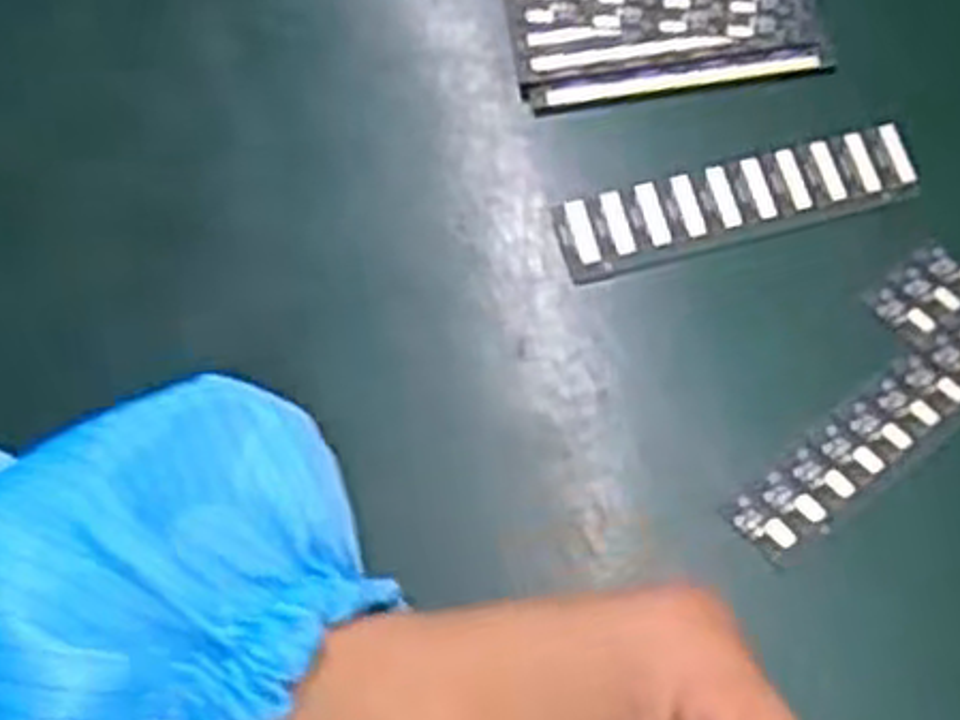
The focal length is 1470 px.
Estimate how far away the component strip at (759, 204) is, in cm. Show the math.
Opposite edges: (559, 247), (909, 153)
True span ≈ 10.1 cm
Span in the image = √((909 − 559)² + (247 − 153)²) = 362 px
Distance = focal length × true span ÷ span in the image = 1470 × 10.1 ÷ 362 = 41.0 cm
